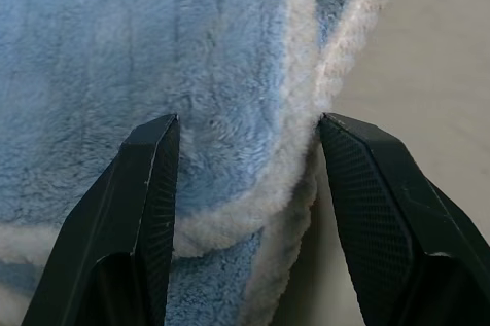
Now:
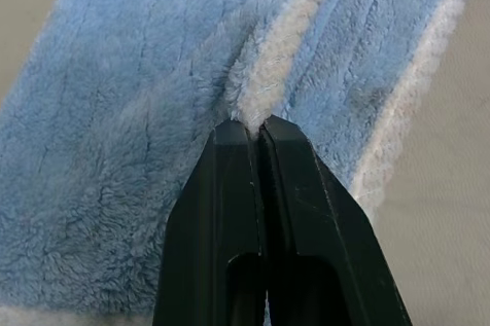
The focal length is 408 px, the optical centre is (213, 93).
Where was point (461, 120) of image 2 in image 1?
[433, 10]
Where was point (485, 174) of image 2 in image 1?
[457, 60]
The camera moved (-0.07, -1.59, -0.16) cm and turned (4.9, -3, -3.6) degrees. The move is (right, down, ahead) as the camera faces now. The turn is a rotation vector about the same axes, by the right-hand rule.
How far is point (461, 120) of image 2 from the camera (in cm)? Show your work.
Same point in image 1: (433, 10)
Lens distortion: small
Corrected for the turn = (433, 10) rotated by (-4.9, 3, 3.6) degrees = (462, 59)
Parallax in y = 59 - 120 = -61 px
Pixels from centre = 59 - 93 = -34 px
Depth = (focal length × move down - pixels from centre × move ahead) / parallax = (408 × (-1.59) - (-34) × (-0.16)) / (-61) = (-648.72 - 5.44) / (-61) = -654.16 / (-61) = 10.7 cm
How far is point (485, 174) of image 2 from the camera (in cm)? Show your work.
Same point in image 1: (457, 60)
Lens distortion: small
Corrected for the turn = (457, 60) rotated by (-4.9, 3, 3.6) degrees = (487, 111)
Parallax in y = 111 - 174 = -63 px
Pixels from centre = 111 - 93 = 18 px
Depth = (focal length × move down - pixels from centre × move ahead) / parallax = (408 × (-1.59) - 18 × (-0.16)) / (-63) = (-648.72 - (-2.88)) / (-63) = -645.84 / (-63) = 10.3 cm
